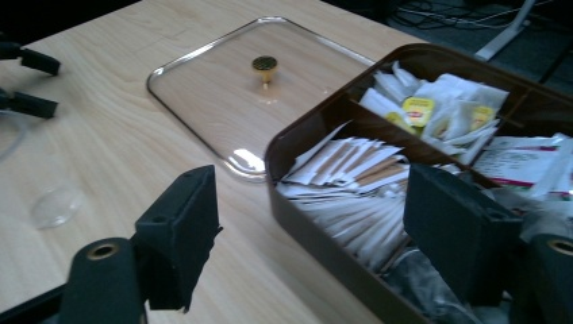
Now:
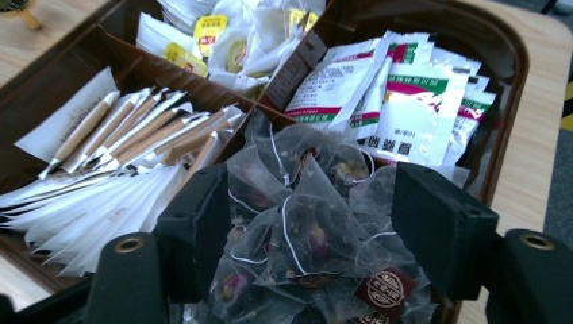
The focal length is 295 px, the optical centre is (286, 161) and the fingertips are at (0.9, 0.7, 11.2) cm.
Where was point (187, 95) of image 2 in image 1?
[403, 149]
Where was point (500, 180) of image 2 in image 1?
out of view
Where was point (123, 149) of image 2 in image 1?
[361, 177]
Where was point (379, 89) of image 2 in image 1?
[567, 176]
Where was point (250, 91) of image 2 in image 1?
[453, 156]
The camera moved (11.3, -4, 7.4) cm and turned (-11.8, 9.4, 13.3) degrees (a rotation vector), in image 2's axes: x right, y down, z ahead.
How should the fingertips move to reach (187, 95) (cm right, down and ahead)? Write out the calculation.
Same point in image 1: (403, 149)
Lens distortion: small
Without the rotation = (403, 149) rotated by (11.8, -9.4, -13.3) degrees = (341, 68)
Disparity in x = 341 - 187 = 154 px
Pixels from centre = 341 - 286 = 55 px
Depth = (focal length · move right - pixels from centre · move ahead) / disparity = (295 · 11.3 - 55 · 7.4) / 154 = (3333.5 - 407) / 154 = 2926.5 / 154 = 19.0 cm
Right of the camera = (x - centre x) · depth / focal length = (187 - 286) · 19.0 / 295 = -6.4 cm
Down from the camera = (y - centre y) · depth / focal length = (95 - 161) · 19.0 / 295 = -4.3 cm
From the fingertips = (right, down, depth) - fingertips = (-6.4, -4.3, 19.0) - (0.9, 0.7, 11.2) = (-7.3, -5.0, 7.8) cm
Between the fingers? no
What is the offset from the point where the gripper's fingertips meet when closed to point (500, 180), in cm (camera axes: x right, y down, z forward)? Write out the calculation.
Same point in image 1: out of view, so can't triangulate
Depth by eye ≈ 20.3 cm
Right of the camera ≈ 14.9 cm
Down from the camera ≈ 1.3 cm
From the fingertips = (right, down, depth) - fingertips = (14.9, 1.3, 20.3) - (0.9, 0.7, 11.2) = (14.0, 0.6, 9.1) cm
Between the fingers? no
